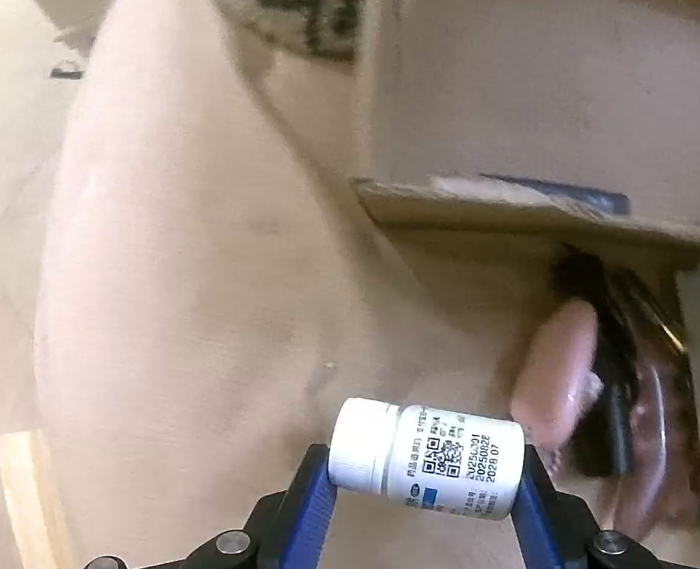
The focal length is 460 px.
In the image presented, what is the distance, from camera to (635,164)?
18.0 centimetres

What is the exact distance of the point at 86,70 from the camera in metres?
0.241

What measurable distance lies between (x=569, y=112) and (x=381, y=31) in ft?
0.311

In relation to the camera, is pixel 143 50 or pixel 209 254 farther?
pixel 143 50

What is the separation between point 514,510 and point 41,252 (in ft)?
0.802

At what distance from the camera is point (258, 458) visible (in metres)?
0.164

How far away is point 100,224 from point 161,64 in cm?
9.7

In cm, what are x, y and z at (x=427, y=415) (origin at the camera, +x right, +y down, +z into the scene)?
(1.9, 3.2, 10.8)

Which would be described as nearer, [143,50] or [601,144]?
[601,144]

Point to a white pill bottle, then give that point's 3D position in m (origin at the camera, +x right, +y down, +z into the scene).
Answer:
[427,459], at (0.017, 0.040, 0.098)

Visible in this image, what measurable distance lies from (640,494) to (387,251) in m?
0.140

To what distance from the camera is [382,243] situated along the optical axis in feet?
0.595

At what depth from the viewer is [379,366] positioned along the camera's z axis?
16.9 cm

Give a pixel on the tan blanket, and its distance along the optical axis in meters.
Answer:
(190, 276), 0.186 meters

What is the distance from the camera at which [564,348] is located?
0.455 ft

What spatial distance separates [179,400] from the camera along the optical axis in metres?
0.173

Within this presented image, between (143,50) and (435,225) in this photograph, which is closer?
(435,225)

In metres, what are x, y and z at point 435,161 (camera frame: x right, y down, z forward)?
(0.035, -0.053, 0.187)

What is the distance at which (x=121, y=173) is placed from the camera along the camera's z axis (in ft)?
0.678

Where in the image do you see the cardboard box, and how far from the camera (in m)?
(575, 54), 0.183 m
